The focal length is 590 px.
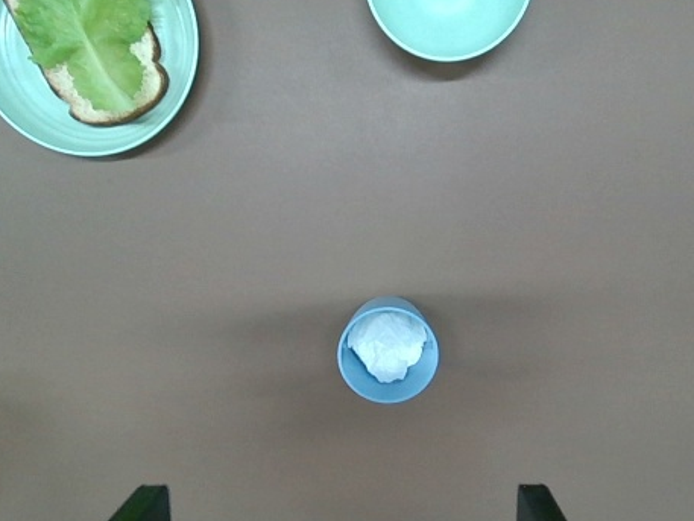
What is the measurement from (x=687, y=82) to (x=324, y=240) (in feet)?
1.19

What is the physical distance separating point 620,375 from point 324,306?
29.8cm

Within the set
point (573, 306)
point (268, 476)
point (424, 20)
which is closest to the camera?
point (424, 20)

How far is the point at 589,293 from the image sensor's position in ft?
1.80

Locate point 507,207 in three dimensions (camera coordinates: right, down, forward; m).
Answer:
(0.150, -0.050, 0.543)

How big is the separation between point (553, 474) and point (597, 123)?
13.61 inches

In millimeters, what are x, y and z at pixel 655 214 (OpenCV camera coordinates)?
(289, -43, 534)

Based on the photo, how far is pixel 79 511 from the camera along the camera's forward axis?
613mm

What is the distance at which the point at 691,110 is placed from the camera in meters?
0.52

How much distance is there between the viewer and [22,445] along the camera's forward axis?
606 millimetres

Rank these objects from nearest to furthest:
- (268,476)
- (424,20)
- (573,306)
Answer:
(424,20)
(573,306)
(268,476)

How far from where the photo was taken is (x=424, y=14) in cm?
51.5

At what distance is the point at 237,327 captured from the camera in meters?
0.57

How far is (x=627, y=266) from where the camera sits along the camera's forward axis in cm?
54.2

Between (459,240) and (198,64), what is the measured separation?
0.29 m

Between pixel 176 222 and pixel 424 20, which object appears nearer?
pixel 424 20

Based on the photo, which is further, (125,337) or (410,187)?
(125,337)

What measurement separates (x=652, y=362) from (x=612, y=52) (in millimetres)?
295

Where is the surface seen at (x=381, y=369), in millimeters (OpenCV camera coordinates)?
(31, 95, 509)

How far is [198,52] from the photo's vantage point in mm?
522

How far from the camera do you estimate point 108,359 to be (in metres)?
0.59

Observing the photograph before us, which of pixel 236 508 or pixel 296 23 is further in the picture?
pixel 236 508

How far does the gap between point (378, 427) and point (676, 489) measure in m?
0.31
